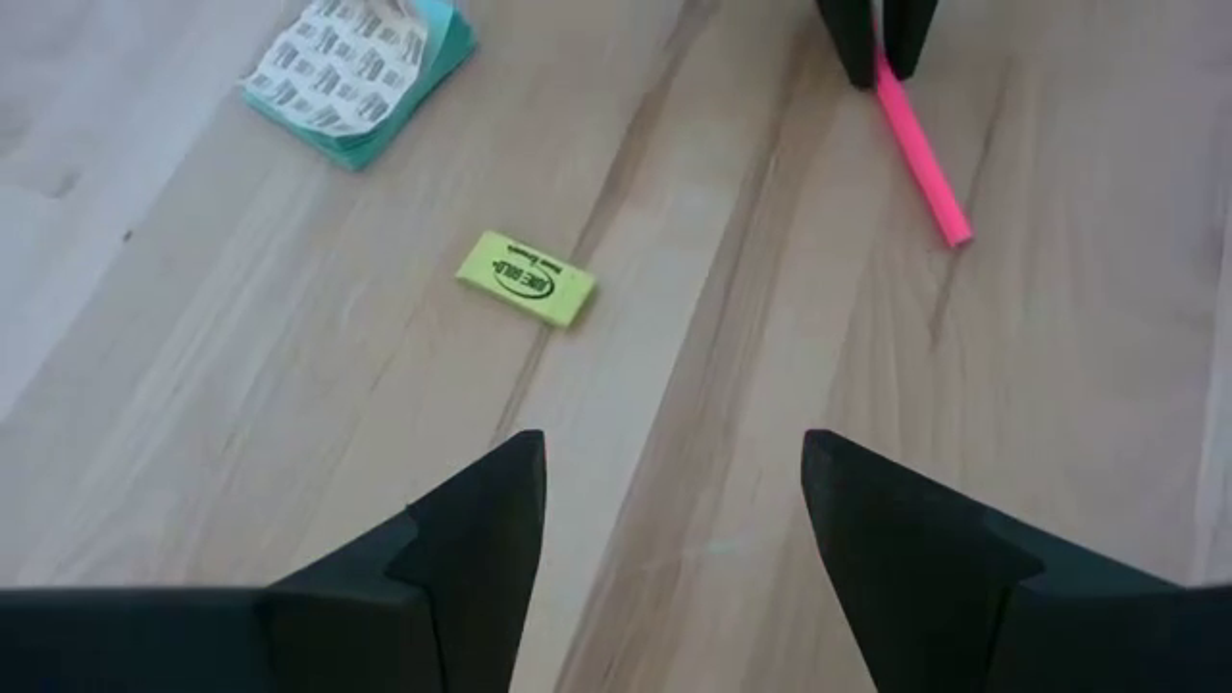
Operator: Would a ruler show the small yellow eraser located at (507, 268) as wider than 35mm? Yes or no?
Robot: No
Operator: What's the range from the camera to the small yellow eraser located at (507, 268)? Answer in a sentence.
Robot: In camera coordinates, the small yellow eraser located at (507, 268) has a depth of 8.4in.
